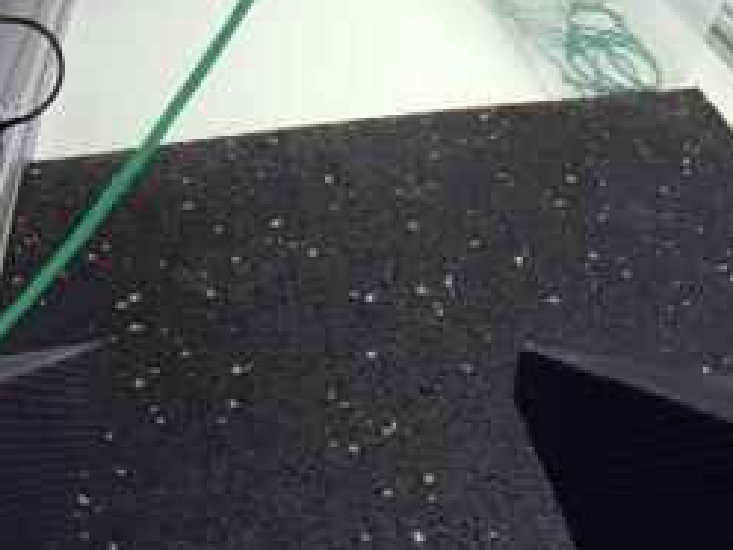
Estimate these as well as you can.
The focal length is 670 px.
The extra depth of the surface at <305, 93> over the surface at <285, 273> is 13.2cm.
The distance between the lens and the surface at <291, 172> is 47.4cm.
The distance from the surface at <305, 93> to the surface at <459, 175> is 16.3cm.
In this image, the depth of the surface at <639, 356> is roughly 38.3cm.
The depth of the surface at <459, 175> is 47.6cm.
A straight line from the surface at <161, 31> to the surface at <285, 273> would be 34.6cm long.
